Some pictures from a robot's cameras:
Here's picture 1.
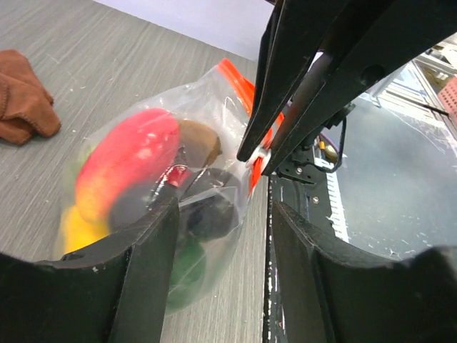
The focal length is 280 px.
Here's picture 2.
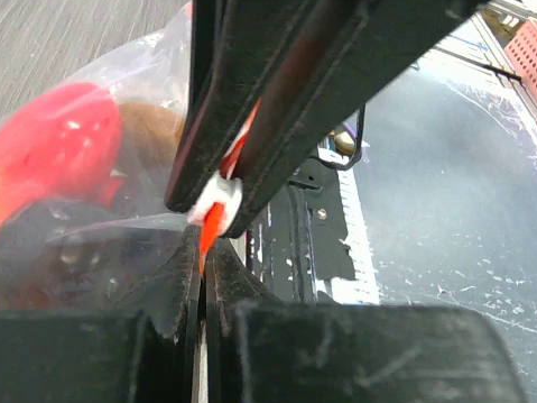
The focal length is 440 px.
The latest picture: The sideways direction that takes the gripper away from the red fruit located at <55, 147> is right.
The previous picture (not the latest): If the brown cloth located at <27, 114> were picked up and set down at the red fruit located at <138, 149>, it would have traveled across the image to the right.
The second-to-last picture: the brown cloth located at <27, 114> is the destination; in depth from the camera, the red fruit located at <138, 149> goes farther
